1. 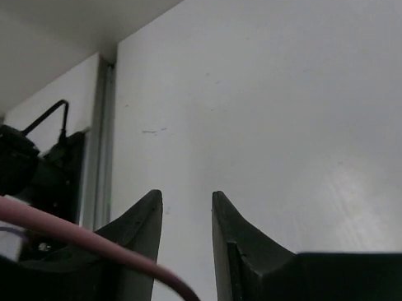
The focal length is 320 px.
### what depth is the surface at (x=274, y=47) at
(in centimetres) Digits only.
39.4

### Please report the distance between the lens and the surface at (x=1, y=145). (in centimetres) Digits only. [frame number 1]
35.0

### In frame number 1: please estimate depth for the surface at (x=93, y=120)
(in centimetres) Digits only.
51.1

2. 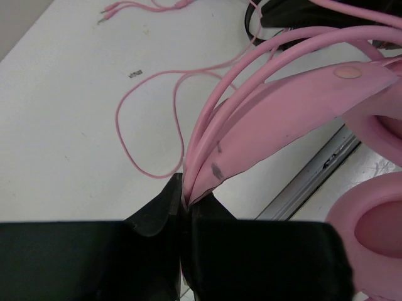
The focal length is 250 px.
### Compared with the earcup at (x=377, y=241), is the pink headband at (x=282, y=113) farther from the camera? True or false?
false

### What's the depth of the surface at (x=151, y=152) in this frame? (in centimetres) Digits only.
50.4

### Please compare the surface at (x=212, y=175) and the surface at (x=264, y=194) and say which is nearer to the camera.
surface at (x=212, y=175)

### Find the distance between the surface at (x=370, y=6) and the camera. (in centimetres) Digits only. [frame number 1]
34.9

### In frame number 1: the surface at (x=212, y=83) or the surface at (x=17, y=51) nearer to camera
surface at (x=212, y=83)

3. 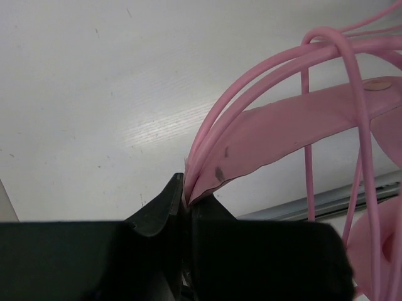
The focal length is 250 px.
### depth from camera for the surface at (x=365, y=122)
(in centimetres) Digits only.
9.6

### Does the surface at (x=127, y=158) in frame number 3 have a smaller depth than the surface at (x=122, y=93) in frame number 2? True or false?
true

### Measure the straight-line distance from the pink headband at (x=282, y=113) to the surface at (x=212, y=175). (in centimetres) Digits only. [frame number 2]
3.9

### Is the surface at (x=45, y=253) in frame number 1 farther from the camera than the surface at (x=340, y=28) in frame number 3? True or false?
true

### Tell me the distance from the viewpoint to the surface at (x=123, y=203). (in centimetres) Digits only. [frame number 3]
45.0

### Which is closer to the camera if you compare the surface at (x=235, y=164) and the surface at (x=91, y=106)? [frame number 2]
surface at (x=235, y=164)

